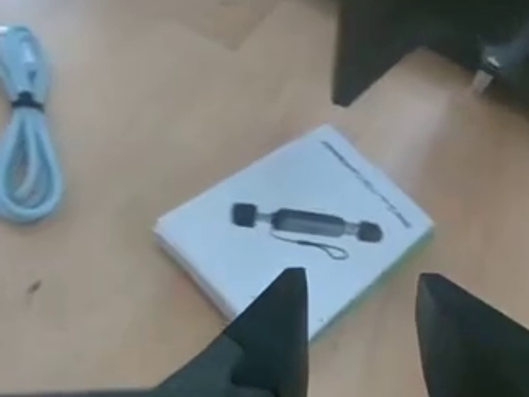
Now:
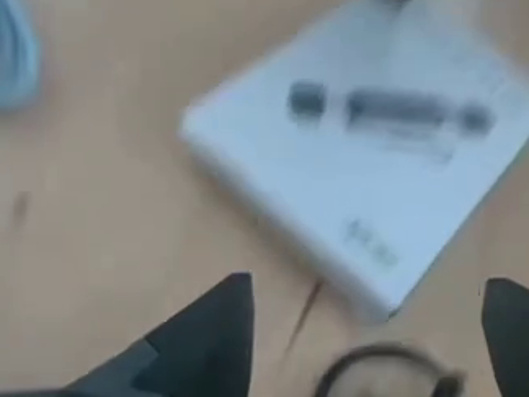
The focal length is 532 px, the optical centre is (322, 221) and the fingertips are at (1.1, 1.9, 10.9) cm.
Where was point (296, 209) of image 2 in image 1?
[228, 290]
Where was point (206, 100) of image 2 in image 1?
[171, 212]
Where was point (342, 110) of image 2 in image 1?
[268, 223]
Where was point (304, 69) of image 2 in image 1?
[244, 191]
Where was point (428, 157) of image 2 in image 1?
[329, 257]
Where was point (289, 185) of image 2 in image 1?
[225, 273]
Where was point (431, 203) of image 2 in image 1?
[328, 289]
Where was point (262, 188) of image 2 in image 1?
[206, 273]
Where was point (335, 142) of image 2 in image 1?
[262, 244]
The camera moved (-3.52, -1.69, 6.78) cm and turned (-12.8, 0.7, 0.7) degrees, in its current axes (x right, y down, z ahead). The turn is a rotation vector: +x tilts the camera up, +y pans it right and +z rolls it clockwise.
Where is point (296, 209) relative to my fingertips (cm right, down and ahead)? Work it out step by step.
In image 1: (228, 290)
Lens distortion: small
Corrected for the turn = (228, 290) rotated by (12.8, -0.7, -0.7) degrees = (222, 172)
Disparity in x = 222 - 296 = -74 px
Pixels from centre = 222 - 322 = -100 px
Depth = (focal length * move right - pixels from centre * move ahead) / disparity = (532 * (-3.52) - (-100) * 6.78) / (-74) = (-1872.64 - (-678)) / (-74) = -1194.64 / (-74) = 16.1 cm
Right of the camera = (x - centre x) * depth / focal length = (296 - 322) * 16.1 / 532 = -0.8 cm
Down from the camera = (y - centre y) * depth / focal length = (209 - 221) * 16.1 / 532 = -0.4 cm
Offset = (right, down, depth) - fingertips = (-0.8, -0.4, 16.1) - (1.1, 1.9, 10.9) = (-1.9, -2.3, 5.2) cm
If I closed now, would that point be between the fingertips? no
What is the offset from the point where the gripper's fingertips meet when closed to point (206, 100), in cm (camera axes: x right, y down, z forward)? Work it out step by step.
In image 1: (171, 212)
Lens distortion: small
Corrected for the turn = (171, 212) rotated by (12.8, -0.7, -0.7) degrees = (159, 92)
Disparity in x = 159 - 206 = -47 px
Pixels from centre = 159 - 322 = -163 px
Depth = (focal length * move right - pixels from centre * move ahead) / disparity = (532 * (-3.52) - (-163) * 6.78) / (-47) = (-1872.64 - (-1105.14)) / (-47) = -767.5 / (-47) = 16.3 cm
Right of the camera = (x - centre x) * depth / focal length = (206 - 322) * 16.3 / 532 = -3.6 cm
Down from the camera = (y - centre y) * depth / focal length = (100 - 221) * 16.3 / 532 = -3.7 cm
Offset = (right, down, depth) - fingertips = (-3.6, -3.7, 16.3) - (1.1, 1.9, 10.9) = (-4.7, -5.6, 5.4) cm
If I closed now, would that point be between the fingertips? no
